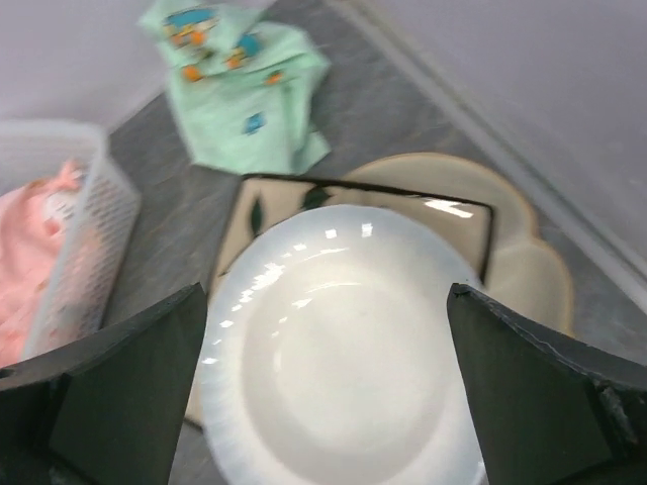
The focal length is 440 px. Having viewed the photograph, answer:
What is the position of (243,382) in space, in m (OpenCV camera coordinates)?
(-0.056, 0.098, 0.305)

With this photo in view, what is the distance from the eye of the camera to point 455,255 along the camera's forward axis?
254 millimetres

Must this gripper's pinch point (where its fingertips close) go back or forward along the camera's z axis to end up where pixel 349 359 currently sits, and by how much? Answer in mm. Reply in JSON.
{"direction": "forward", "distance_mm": 148}

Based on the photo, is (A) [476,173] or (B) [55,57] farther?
(B) [55,57]

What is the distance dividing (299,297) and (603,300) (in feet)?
0.783

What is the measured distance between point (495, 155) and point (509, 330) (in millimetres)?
344

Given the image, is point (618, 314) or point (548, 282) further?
point (618, 314)

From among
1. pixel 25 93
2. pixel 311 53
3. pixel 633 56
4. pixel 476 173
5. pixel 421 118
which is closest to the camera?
pixel 633 56

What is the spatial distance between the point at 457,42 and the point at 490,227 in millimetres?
219

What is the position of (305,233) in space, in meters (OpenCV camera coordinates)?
(-0.012, -0.006, 0.306)

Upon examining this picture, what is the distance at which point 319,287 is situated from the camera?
310mm

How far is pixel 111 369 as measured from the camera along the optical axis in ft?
0.281

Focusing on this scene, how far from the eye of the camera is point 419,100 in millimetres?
451

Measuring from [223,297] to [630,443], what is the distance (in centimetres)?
28.2

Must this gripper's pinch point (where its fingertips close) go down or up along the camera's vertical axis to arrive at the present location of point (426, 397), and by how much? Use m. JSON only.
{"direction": "down", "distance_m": 0.075}

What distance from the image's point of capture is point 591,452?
0.067 metres

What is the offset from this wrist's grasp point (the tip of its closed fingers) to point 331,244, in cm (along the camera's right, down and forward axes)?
(0.5, -1.6, 15.0)

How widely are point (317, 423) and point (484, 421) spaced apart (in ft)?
0.652

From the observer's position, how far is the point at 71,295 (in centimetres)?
43.5

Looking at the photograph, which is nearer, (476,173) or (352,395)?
(352,395)

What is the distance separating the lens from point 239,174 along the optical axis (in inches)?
19.26

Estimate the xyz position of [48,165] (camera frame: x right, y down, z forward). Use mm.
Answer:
(-340, -96, 542)

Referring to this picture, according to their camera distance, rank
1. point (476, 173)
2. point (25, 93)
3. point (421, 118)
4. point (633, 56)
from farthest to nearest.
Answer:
point (25, 93) → point (421, 118) → point (476, 173) → point (633, 56)

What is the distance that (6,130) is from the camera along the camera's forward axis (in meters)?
0.508

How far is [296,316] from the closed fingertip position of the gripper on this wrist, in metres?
0.165

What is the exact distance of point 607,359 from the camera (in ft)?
0.270

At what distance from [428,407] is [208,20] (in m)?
0.443
